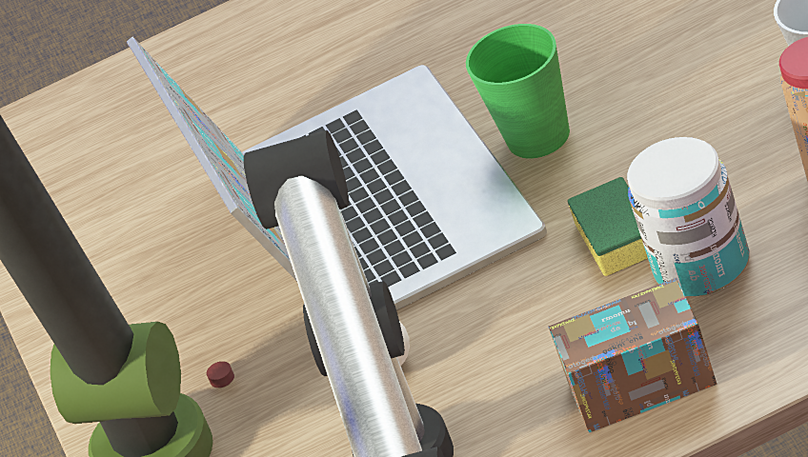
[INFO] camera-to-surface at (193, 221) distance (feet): 10.4
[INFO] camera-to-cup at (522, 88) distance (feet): 10.0
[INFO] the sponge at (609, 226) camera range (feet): 9.7
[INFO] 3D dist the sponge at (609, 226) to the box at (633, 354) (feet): 0.7
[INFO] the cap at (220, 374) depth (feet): 9.8
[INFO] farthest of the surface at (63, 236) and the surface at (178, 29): surface at (178, 29)
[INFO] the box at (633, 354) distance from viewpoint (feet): 9.1
